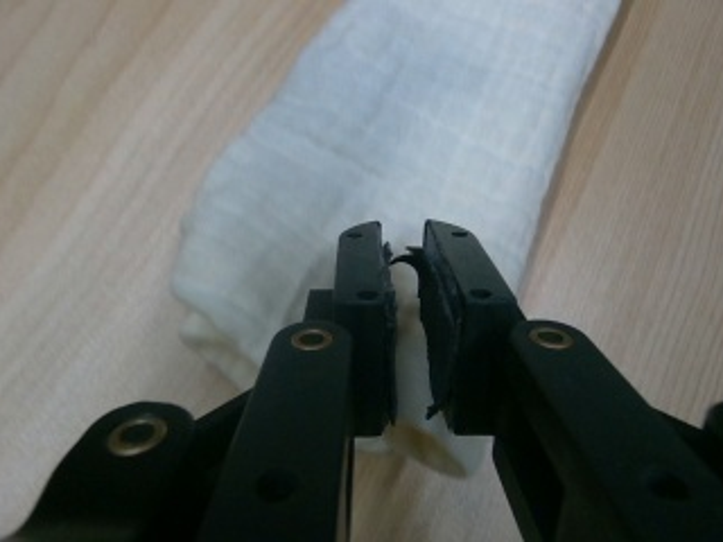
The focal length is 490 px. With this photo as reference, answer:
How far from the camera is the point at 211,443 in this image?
0.07 m

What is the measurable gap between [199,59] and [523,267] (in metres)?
0.11

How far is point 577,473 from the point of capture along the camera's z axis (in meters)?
0.05

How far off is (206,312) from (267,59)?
0.08 m

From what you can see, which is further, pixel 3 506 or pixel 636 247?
pixel 636 247

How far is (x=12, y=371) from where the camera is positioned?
115 millimetres

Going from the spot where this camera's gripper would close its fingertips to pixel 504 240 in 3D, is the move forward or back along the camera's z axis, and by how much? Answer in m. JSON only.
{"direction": "forward", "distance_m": 0.022}

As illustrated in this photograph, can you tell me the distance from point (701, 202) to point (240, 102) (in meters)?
0.14

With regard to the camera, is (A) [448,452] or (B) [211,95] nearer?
(A) [448,452]

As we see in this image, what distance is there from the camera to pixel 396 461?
115 millimetres

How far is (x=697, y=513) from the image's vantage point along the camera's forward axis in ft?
0.15

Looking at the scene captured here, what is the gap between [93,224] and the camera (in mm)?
129

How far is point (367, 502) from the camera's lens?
4.37 inches

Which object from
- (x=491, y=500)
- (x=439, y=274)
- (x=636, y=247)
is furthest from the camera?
(x=636, y=247)

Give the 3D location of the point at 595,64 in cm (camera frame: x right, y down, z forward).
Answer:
(7.8, -6.9, 16.2)

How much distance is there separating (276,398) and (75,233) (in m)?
0.09

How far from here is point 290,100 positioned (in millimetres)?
142

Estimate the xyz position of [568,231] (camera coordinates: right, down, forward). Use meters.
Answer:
(0.059, -0.011, 0.139)

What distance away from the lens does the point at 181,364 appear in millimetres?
118

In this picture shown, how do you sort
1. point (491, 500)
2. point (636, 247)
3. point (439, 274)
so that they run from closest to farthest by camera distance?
point (439, 274) < point (491, 500) < point (636, 247)

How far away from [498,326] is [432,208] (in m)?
0.05

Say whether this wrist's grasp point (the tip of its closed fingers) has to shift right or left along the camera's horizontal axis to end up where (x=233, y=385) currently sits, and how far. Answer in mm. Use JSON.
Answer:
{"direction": "left", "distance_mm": 42}

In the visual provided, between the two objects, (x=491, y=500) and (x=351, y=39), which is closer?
(x=491, y=500)

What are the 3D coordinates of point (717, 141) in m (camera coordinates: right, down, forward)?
(0.115, -0.042, 0.155)

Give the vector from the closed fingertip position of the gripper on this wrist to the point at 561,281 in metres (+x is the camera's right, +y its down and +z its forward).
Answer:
(0.044, 0.001, 0.023)

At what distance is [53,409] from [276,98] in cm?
9.9

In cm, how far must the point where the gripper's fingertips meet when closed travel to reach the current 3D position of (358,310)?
3.4
